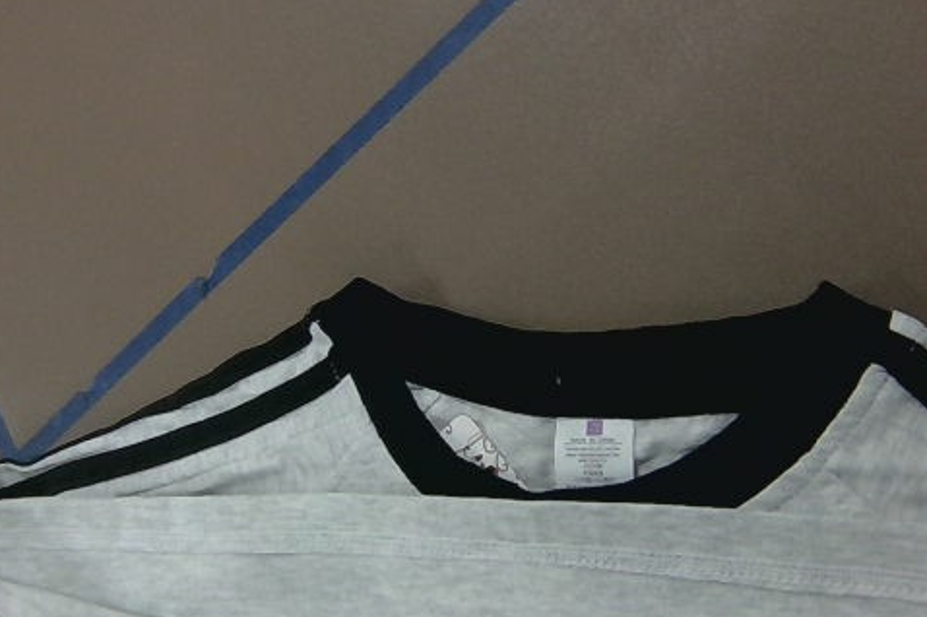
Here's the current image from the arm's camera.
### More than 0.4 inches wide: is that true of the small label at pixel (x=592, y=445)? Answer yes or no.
Yes

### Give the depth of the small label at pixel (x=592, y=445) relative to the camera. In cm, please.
29.0 centimeters

